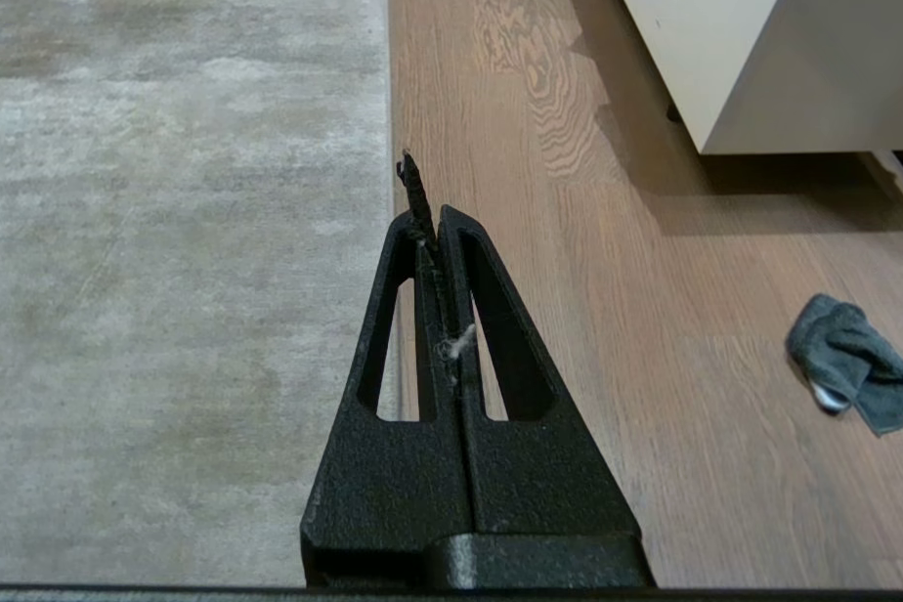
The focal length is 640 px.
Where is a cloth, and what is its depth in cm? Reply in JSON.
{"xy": [853, 366], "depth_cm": 82.7}
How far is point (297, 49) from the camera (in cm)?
133.3
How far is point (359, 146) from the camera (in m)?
1.14
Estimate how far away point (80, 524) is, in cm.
74.5
